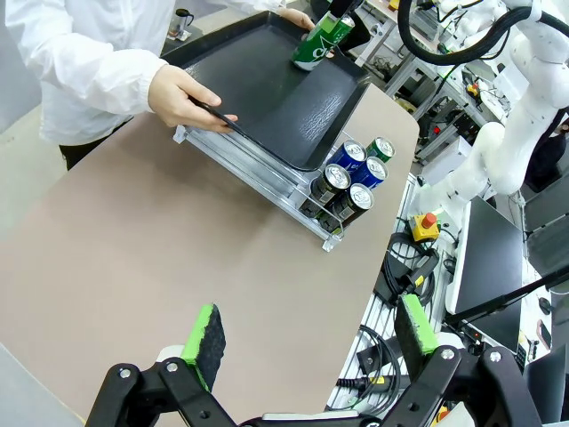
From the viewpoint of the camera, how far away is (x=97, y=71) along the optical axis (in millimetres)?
380

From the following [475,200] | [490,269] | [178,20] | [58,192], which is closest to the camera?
[58,192]

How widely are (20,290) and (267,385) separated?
0.41 m

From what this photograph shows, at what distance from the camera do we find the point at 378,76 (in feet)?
9.77

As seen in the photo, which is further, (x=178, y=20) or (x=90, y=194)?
(x=178, y=20)

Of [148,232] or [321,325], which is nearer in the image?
[148,232]

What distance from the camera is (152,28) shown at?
21.75 inches

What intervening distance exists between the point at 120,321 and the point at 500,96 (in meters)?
2.72

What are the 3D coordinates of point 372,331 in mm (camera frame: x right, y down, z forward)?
(213, 274, 719)

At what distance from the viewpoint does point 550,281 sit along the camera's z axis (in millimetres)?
509

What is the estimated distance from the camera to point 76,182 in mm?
470

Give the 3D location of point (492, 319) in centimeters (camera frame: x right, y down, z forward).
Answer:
(67.9, 33.3, 85.4)

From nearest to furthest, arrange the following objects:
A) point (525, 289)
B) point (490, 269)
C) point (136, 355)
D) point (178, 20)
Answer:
1. point (136, 355)
2. point (525, 289)
3. point (490, 269)
4. point (178, 20)

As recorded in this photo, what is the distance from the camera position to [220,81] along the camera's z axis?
508mm

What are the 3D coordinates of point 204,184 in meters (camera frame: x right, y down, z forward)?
(-0.147, -0.060, 0.577)

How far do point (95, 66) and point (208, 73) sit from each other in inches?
7.78

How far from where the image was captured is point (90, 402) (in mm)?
339

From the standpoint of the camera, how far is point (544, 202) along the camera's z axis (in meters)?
2.91

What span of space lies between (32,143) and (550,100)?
207.5 cm

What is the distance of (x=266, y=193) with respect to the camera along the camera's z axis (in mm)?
618

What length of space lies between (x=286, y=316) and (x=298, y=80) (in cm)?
43.5

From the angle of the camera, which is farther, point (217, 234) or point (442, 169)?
point (442, 169)

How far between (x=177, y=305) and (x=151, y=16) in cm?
55.1
